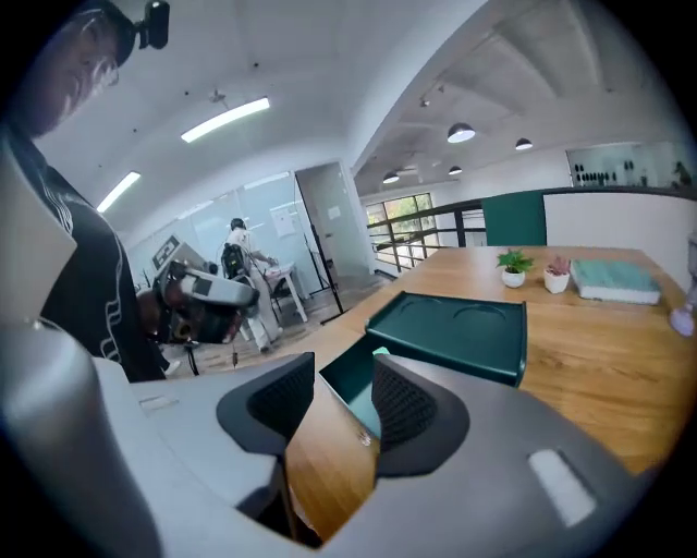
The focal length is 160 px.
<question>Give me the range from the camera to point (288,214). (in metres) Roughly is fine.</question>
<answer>2.81 metres</answer>
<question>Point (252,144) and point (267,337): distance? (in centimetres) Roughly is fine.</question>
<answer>326 centimetres</answer>
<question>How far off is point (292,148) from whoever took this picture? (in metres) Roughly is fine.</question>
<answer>2.47 metres</answer>
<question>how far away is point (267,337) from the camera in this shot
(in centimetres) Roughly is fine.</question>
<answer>191 centimetres</answer>
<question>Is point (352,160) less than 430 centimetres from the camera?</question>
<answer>Yes</answer>
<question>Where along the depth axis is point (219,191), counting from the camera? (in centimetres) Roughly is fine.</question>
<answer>238 centimetres</answer>
